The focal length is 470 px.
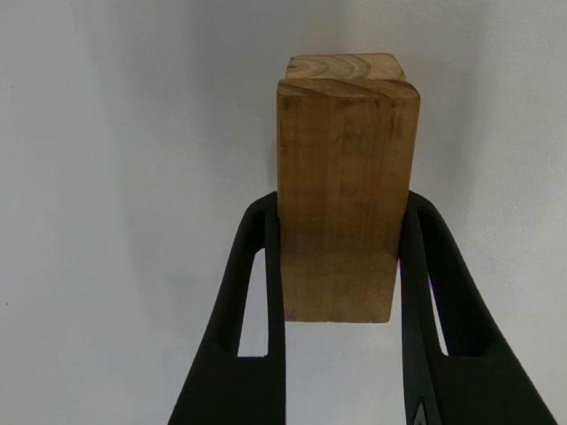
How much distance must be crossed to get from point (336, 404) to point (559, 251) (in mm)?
150

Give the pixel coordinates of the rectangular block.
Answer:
[343,183]

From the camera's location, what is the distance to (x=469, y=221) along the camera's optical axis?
217 mm

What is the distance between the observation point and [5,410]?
29.8 centimetres

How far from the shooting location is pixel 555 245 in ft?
0.721

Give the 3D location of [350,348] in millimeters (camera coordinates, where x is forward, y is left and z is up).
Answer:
(253, -37, -74)

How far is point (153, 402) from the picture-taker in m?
0.287

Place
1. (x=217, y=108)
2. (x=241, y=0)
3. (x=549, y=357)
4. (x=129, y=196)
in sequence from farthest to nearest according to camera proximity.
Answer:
(x=549, y=357)
(x=129, y=196)
(x=217, y=108)
(x=241, y=0)

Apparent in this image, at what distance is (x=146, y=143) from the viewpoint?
0.209 m

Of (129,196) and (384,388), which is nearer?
(129,196)

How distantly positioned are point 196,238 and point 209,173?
3.5 centimetres

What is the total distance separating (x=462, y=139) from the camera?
198 millimetres

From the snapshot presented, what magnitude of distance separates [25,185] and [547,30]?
232 millimetres

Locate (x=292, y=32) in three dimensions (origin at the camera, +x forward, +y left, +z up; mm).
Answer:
(183, -4, 69)

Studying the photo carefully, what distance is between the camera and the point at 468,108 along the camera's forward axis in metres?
0.192

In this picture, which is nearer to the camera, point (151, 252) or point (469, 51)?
point (469, 51)

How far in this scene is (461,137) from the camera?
198mm

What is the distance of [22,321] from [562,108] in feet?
0.945
